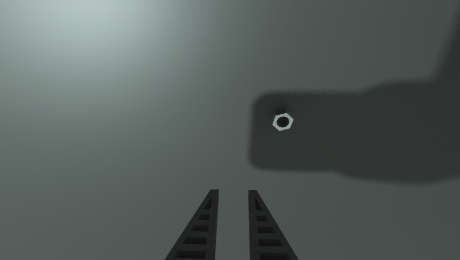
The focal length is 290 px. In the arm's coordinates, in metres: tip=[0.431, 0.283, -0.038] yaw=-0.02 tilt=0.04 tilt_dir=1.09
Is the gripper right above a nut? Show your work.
Nut: pixel (283, 124)
Where the gripper would land: (233, 132)
Offset right in the picture ≈ 0.035 m
Offset up in the picture ≈ 0.010 m
Picture right, in the arm's axes = (cos(yaw), sin(yaw)) = (cos(-0.02), sin(-0.02)) = (1.000, -0.020)
Picture up, in the arm's axes = (-sin(yaw), cos(yaw)) = (0.020, 1.000)
Move = offset right × picture right + offset up × picture up = 0.035 × (1.000, -0.020) + 0.010 × (0.020, 1.000) = (0.035, 0.009) m
Goal = tip + move = (0.431, 0.283) + (0.035, 0.009) = (0.466, 0.292) m
Length of the move = √(0.035² + 0.009²) = 0.036 m
Lined up (within 0.02 m)? 0.036 ≥ 0.02, so no
